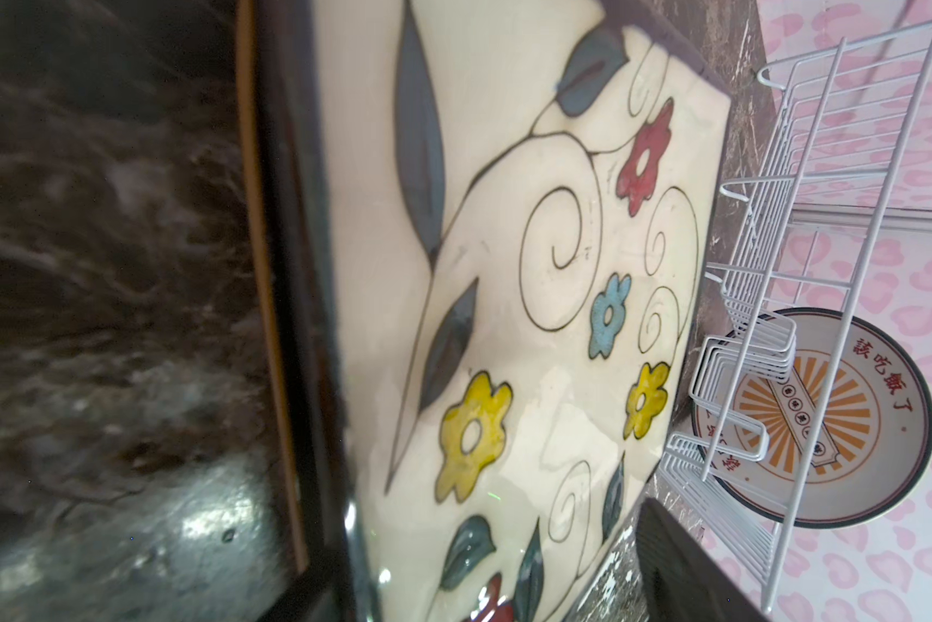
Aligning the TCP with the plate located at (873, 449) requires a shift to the right.
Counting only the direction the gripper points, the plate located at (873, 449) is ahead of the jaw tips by 16.4 cm.
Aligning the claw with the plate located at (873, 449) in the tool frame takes 30.8 cm to the right and 15.2 cm down.
